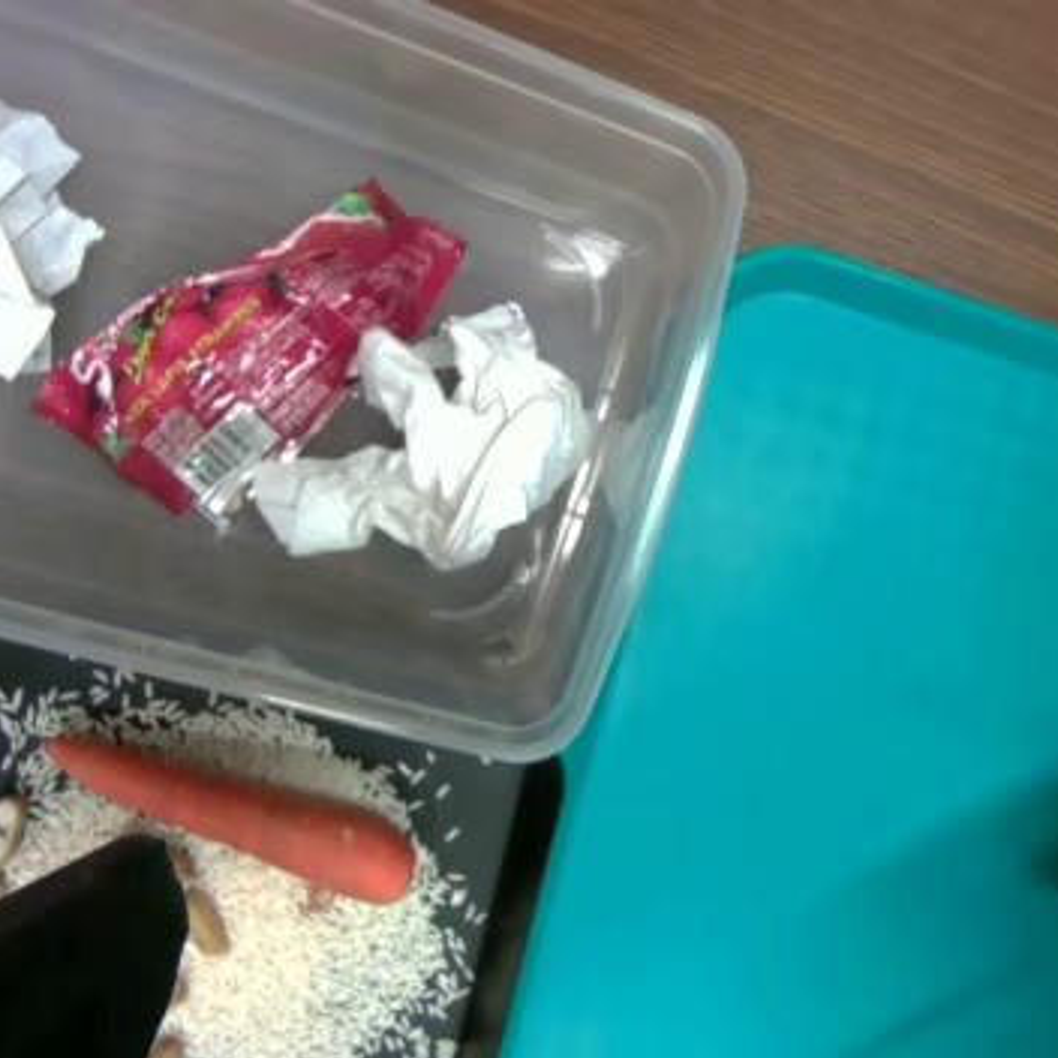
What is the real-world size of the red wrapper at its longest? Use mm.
122mm
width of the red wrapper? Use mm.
57mm
